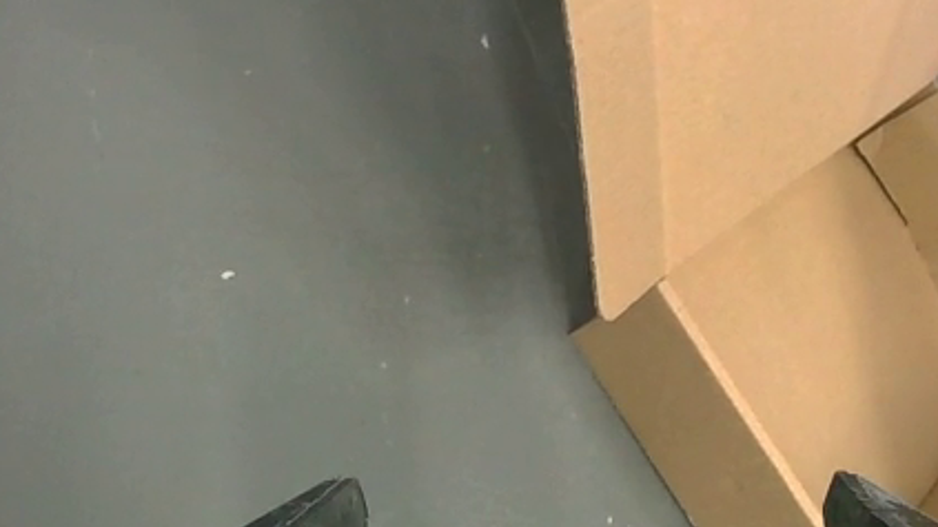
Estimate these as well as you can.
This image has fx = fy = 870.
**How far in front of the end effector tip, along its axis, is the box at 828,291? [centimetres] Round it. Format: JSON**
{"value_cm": 25}

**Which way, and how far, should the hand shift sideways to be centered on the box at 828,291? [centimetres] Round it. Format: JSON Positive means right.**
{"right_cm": 12}

